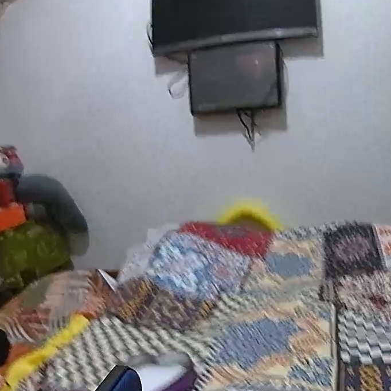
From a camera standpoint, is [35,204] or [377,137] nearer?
[377,137]

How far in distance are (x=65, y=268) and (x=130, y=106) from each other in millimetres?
960

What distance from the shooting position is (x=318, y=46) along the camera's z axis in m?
1.38

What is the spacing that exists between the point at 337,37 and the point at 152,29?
0.82 metres

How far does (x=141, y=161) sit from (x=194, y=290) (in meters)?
1.12

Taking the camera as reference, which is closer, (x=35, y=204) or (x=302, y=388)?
(x=302, y=388)

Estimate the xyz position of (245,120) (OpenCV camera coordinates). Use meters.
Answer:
(0.205, -0.336, 1.541)

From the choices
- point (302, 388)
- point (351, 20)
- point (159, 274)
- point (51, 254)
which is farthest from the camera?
point (51, 254)

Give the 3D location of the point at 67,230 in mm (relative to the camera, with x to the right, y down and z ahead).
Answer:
(-723, 162, 1895)

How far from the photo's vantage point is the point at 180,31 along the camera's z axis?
1490 mm

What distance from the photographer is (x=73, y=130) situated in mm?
1834

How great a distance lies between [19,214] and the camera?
157.6 cm

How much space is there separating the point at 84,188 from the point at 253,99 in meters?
1.00

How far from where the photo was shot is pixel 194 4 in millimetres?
1448

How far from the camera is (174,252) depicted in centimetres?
80.3

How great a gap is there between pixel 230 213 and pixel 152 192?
1.322 ft

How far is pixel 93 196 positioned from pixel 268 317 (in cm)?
151.1

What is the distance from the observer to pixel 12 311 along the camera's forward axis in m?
1.15

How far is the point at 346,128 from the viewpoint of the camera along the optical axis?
140.5 cm

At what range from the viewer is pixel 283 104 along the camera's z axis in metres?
1.48

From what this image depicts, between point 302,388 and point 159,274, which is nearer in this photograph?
point 302,388

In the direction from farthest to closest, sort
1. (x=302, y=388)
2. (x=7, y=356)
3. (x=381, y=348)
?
1. (x=381, y=348)
2. (x=302, y=388)
3. (x=7, y=356)

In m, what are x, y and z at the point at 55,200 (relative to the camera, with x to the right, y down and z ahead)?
(-0.725, -0.006, 1.740)
